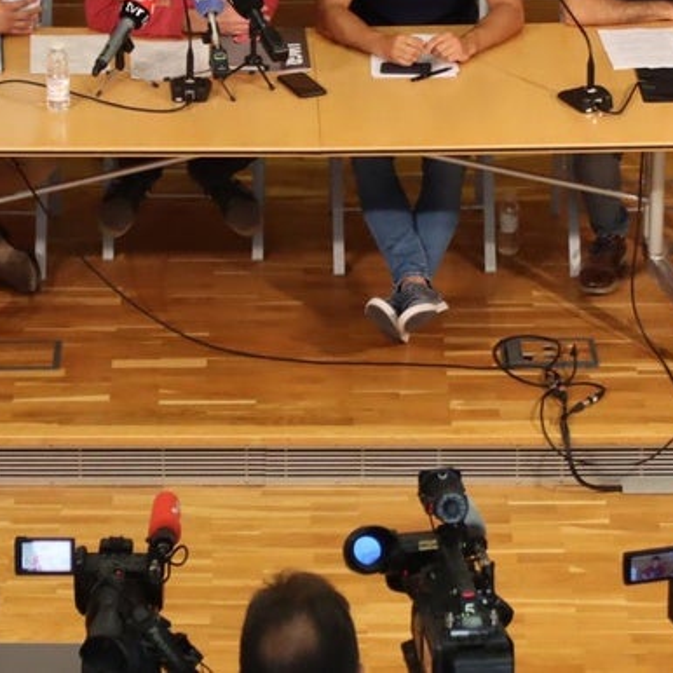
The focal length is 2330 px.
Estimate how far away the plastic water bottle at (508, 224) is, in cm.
701.6
